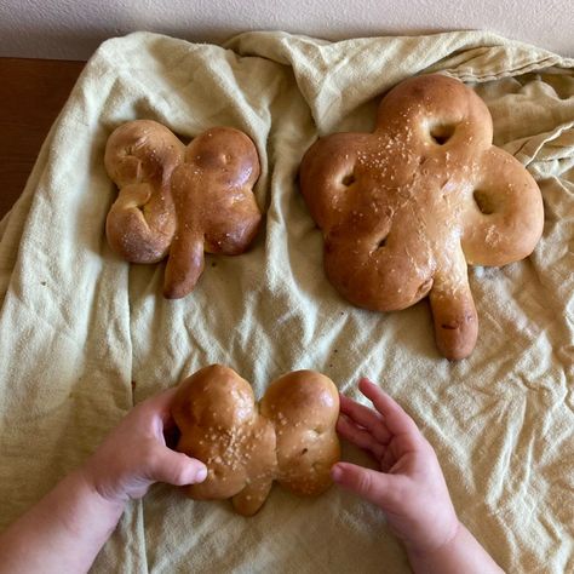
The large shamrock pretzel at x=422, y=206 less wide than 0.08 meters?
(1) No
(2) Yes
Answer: (1) No
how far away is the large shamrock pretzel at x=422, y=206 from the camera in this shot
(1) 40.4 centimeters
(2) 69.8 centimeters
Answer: (2) 69.8 centimeters
